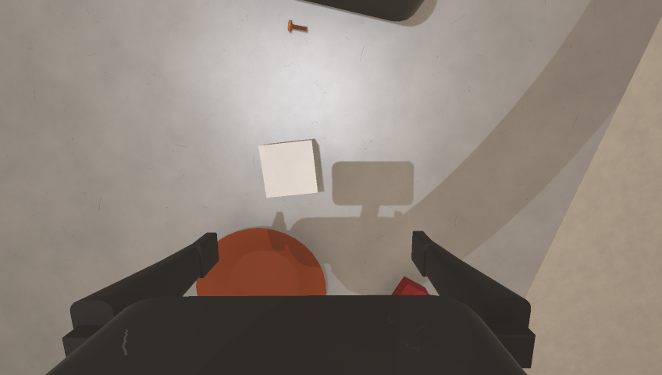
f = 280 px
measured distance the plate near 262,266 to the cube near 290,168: 136 mm
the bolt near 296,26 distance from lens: 270 mm
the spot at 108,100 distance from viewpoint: 291 mm
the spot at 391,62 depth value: 281 mm
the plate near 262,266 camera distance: 323 mm
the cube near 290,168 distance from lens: 255 mm
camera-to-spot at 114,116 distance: 294 mm
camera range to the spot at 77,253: 325 mm
